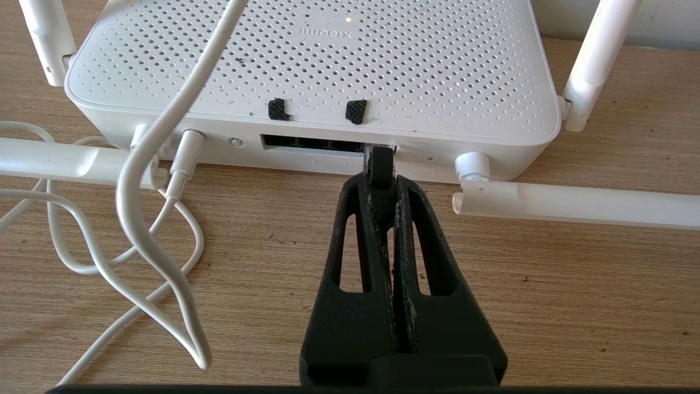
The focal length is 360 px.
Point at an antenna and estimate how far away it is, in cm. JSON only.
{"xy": [613, 18], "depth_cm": 15.6}
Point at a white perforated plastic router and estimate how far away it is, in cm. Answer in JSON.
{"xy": [441, 61], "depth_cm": 17.6}
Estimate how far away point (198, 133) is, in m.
0.165
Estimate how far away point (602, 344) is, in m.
0.156
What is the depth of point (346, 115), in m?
0.158
